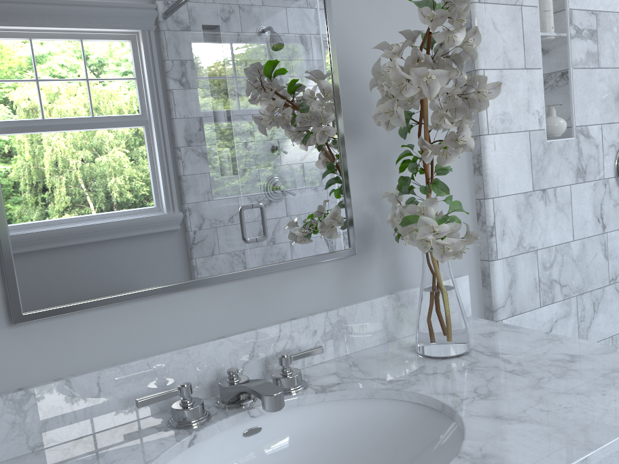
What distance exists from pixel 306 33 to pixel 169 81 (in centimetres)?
32

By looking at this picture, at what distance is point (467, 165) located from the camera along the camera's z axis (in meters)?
1.55

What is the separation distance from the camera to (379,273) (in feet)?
4.64

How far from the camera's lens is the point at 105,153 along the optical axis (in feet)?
3.48

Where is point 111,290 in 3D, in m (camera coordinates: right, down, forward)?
(-0.35, 0.10, 1.07)

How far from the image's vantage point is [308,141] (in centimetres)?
127

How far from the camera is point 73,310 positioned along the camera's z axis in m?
1.04

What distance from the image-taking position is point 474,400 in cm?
103

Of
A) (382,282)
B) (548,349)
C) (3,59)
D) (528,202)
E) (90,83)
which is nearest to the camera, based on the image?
(3,59)

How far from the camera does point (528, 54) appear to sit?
4.51 metres

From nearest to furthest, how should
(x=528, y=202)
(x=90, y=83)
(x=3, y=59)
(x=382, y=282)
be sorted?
1. (x=3, y=59)
2. (x=90, y=83)
3. (x=382, y=282)
4. (x=528, y=202)

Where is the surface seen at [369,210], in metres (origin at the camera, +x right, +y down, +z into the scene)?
(0.14, -0.05, 1.39)

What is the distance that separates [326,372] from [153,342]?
14.1 inches

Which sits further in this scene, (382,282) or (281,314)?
(382,282)

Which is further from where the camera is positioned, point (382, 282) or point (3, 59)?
point (382, 282)

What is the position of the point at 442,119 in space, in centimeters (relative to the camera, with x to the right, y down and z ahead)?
(25, -21, 113)

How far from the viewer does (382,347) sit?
54.2 inches

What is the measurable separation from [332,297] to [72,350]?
1.81 feet

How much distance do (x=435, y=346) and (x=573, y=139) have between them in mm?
3480

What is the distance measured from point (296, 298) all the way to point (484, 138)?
25.4 inches

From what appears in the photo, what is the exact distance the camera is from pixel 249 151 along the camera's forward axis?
1.20 meters

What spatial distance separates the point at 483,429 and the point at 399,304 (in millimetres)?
526

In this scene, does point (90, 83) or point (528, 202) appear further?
point (528, 202)
